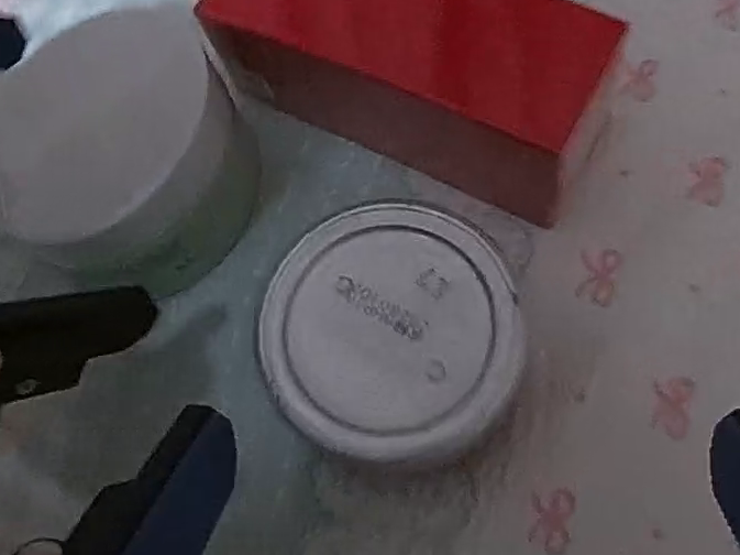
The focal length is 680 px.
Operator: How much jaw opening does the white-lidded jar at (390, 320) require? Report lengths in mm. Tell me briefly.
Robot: The estimated width of the white-lidded jar at (390, 320) is 52 millimetres.
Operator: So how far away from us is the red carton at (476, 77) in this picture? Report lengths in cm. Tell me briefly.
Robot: The range from the camera to the red carton at (476, 77) is 14.8 centimetres.
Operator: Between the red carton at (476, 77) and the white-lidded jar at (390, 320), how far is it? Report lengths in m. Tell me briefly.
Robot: Straight-line distance, the white-lidded jar at (390, 320) to the red carton at (476, 77): 0.057 metres.
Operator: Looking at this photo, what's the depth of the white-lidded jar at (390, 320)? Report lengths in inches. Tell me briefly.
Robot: The camera sees the white-lidded jar at (390, 320) at a depth of 5.1 inches.
